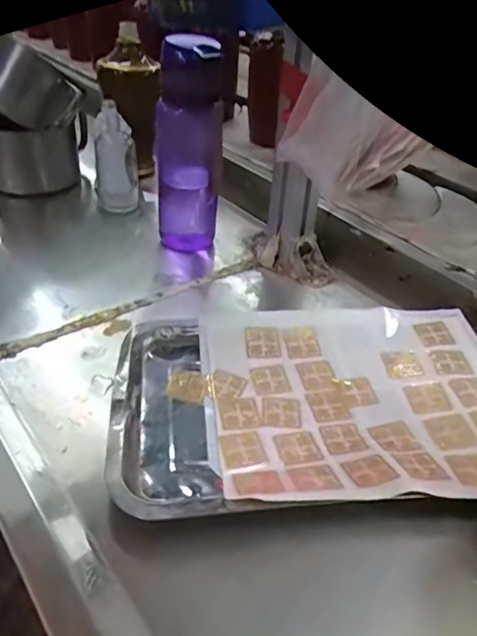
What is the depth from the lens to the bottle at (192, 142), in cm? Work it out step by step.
Edge pixels: (191, 33), (185, 252)
Physical size across the line of sight ≈ 24.4 cm
Size in pixels = √((191 − 185)² + (252 − 33)²) = 219 px
Focal length ≈ 500 px
Distance from the camera = focal length × physical size / size in pixels = 500 × 24.4 / 219 = 55.7 cm
